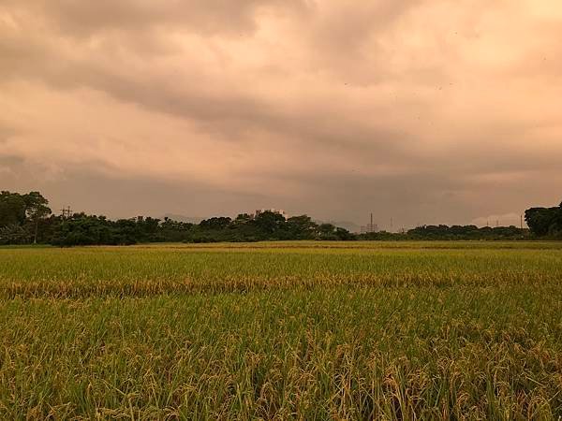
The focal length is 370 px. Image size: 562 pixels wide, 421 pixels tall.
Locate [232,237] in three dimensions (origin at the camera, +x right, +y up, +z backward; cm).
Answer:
(-747, -413, -5803)

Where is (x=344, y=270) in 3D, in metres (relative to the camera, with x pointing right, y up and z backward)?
(2.05, -1.95, -12.12)

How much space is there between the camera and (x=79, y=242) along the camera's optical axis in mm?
45875

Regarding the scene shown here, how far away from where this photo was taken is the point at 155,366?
3.18m

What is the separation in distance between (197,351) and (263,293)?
3.87 meters

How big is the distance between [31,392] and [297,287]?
7256 millimetres

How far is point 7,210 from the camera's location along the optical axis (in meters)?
62.5

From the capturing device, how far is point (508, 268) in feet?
44.7

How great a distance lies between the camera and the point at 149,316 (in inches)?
193

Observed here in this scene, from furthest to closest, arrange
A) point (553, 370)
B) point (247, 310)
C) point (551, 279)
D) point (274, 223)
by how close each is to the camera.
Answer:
point (274, 223)
point (551, 279)
point (247, 310)
point (553, 370)

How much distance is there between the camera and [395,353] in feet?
11.6

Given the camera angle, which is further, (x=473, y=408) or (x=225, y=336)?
(x=225, y=336)

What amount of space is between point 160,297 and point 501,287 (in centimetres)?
788

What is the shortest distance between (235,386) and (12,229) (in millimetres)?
67011

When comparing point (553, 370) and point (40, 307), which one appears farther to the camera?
point (40, 307)

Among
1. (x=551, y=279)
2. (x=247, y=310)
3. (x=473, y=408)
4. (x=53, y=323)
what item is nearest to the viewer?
(x=473, y=408)

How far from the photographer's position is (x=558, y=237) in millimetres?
47531

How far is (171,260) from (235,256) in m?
3.47

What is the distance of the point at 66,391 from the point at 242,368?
1.29 m

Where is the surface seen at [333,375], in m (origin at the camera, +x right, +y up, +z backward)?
(0.41, -1.29, -2.92)

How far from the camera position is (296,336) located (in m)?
4.14

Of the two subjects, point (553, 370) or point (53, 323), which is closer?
point (553, 370)

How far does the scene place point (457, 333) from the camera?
4.55 metres
